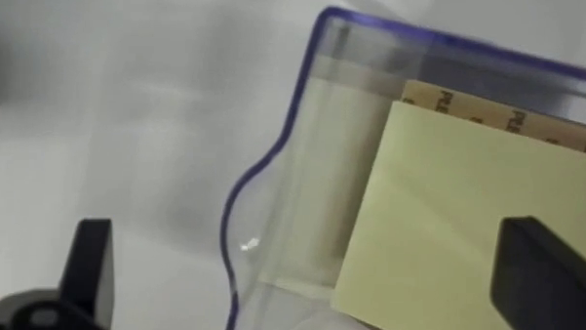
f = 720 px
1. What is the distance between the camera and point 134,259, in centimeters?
About 21.3 cm
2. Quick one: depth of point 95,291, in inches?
About 4.8 in
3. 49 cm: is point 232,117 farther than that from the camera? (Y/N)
N
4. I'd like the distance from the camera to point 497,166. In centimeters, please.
About 23.8 cm
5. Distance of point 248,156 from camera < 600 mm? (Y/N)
Y
